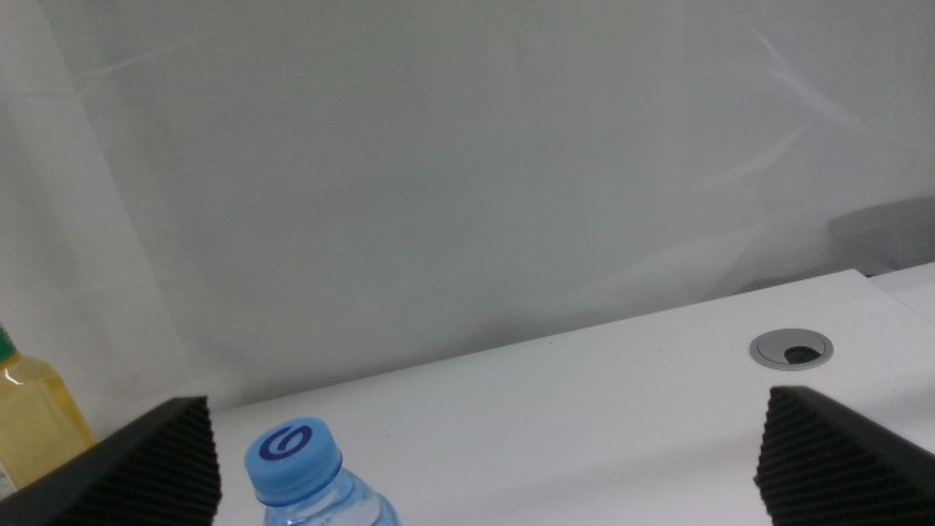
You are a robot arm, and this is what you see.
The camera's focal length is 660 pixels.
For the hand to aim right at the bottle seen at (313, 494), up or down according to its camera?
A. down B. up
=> A
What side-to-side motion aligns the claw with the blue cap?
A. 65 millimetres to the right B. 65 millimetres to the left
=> B
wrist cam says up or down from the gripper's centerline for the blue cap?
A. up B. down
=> B
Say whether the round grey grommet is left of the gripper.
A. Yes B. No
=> B
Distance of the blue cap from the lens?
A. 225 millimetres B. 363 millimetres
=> A
